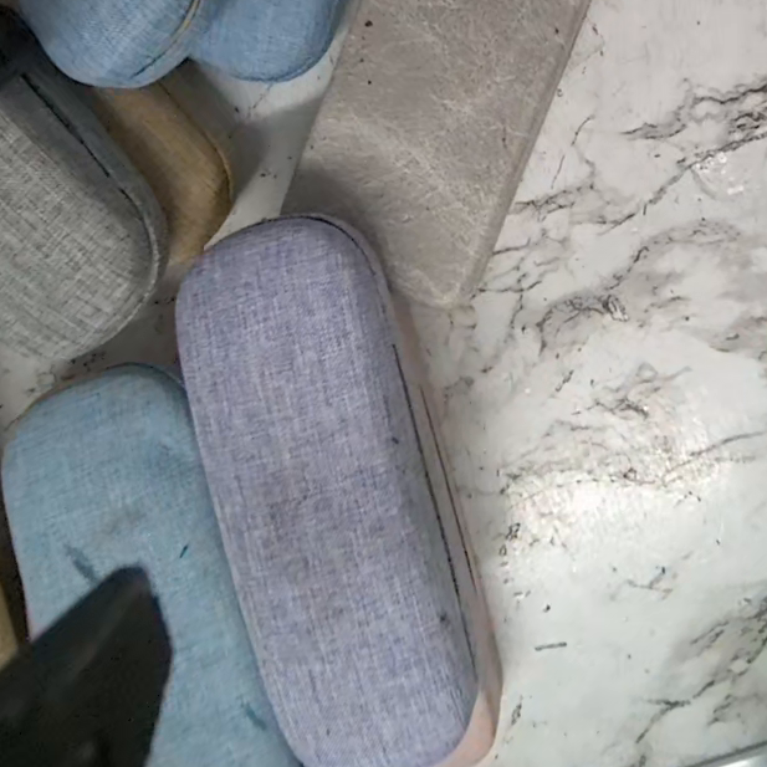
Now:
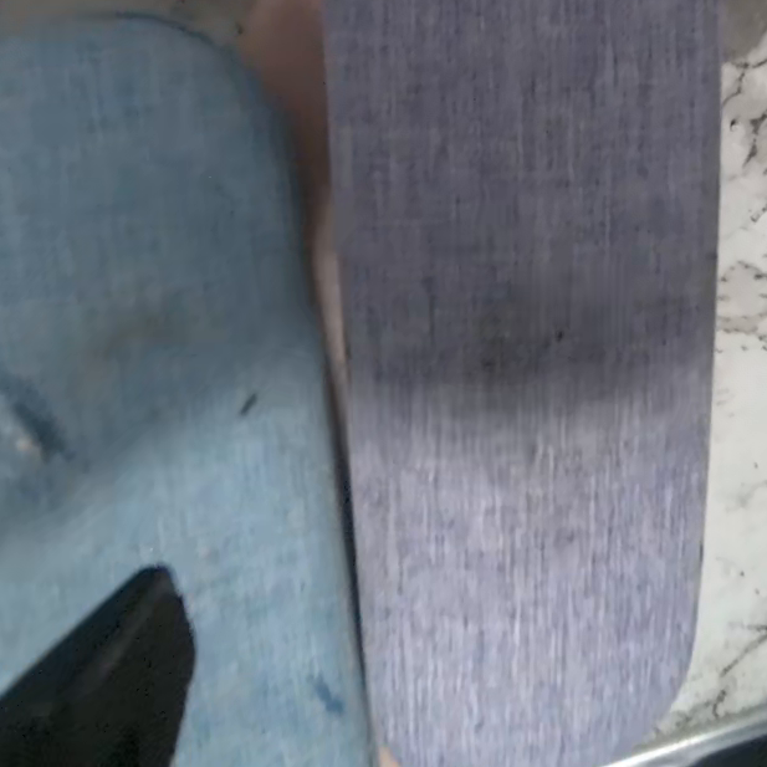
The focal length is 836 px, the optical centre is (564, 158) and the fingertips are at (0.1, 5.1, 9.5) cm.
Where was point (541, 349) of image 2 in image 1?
[297, 506]
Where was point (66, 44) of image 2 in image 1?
[86, 388]
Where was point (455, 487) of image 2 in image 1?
[274, 586]
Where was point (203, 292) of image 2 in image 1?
[153, 496]
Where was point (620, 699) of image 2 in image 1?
[409, 717]
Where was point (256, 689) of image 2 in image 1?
[212, 711]
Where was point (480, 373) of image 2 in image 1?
[270, 522]
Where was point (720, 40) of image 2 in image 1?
[373, 319]
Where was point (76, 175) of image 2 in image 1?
[91, 449]
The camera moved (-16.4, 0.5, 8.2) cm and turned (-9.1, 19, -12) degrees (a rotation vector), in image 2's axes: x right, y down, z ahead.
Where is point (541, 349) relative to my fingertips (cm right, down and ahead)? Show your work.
In image 1: (297, 506)
Lens distortion: small
With the camera's turn undone = (297, 506) rotated by (9.1, -19, 12) degrees = (-101, 308)
Shift in x = -101 - 541 = -642 px
Pixels from centre = -101 - 564 = -665 px
Depth = (focal length × move right - pixels from centre × move ahead) / shift = (836 × (-16.4) - (-665) × 8.2) / (-642) = (-13710.4 - (-5453)) / (-642) = -8257.4 / (-642) = 12.9 cm
Right of the camera ≈ -0.4 cm
Down from the camera ≈ 2.8 cm
From the fingertips = (right, down, depth) - fingertips = (-0.4, 2.8, 12.9) - (0.1, 5.1, 9.5) = (-0.5, -2.3, 3.4) cm
If I closed now, would that point be between the fingertips? no
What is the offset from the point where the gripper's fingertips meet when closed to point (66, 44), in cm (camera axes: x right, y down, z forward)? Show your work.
In image 1: (86, 388)
Lens distortion: small
With the camera's turn undone = (86, 388) rotated by (9.1, -19, 12) degrees = (-406, 132)
Shift in x = -406 - 66 = -472 px
Pixels from centre = -406 - 564 = -970 px
Depth = (focal length × move right - pixels from centre × move ahead) / shift = (836 × (-16.4) - (-970) × 8.2) / (-472) = (-13710.4 - (-7954)) / (-472) = -5756.4 / (-472) = 12.2 cm
Right of the camera ≈ -7.3 cm
Down from the camera ≈ -1.5 cm
From the fingertips = (right, down, depth) - fingertips = (-7.3, -1.5, 12.2) - (0.1, 5.1, 9.5) = (-7.4, -6.6, 2.7) cm
If I closed now, would that point be between the fingertips? no
